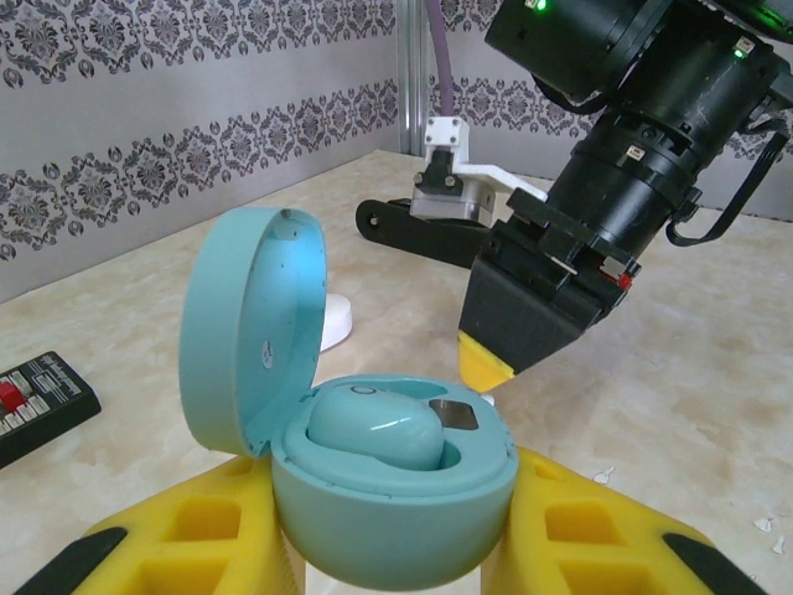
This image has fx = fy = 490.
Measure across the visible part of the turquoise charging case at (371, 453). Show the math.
Actual size ~ 5.8 cm
Edge pixels: (195, 267), (476, 564)
Size in the image = sqrt((476 - 195)**2 + (564 - 267)**2) = 409 px
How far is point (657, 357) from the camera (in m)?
0.337
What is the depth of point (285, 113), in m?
0.628
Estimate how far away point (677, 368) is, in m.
0.326
